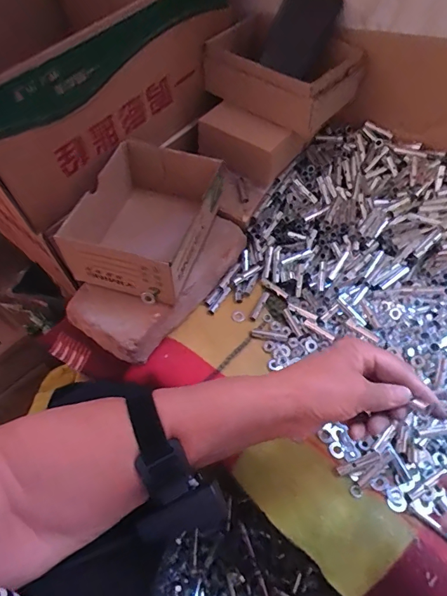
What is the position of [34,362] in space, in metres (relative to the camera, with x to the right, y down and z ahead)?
(-0.328, 0.112, 0.723)

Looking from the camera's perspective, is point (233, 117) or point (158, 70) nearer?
point (158, 70)

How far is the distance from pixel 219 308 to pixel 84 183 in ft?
0.779

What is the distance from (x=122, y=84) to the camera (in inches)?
19.65

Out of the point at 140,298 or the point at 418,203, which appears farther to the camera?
the point at 418,203

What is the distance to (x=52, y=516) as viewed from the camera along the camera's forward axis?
1.008ft

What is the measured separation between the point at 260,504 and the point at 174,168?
1.362 ft

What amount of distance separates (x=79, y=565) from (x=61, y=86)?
45.0 centimetres

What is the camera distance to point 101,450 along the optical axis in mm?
307

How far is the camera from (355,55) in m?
0.535

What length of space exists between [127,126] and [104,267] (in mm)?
209

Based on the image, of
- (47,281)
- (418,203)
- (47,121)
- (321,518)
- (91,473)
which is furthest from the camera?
(47,281)

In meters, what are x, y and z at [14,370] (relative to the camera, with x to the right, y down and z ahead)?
(-0.354, 0.124, 0.708)

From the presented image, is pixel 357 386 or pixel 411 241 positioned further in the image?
pixel 411 241

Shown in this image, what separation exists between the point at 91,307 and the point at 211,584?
395 mm

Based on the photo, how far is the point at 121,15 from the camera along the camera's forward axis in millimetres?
464

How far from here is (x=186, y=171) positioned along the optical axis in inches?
21.68

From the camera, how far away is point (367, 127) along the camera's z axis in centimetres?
61.7

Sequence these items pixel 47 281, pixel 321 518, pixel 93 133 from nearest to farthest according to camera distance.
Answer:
pixel 321 518, pixel 93 133, pixel 47 281

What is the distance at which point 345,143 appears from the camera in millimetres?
621

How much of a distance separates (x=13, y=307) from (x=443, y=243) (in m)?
1.028

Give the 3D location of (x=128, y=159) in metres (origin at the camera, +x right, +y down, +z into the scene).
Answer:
(-0.127, -0.185, 0.555)

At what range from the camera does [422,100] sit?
56.8 cm
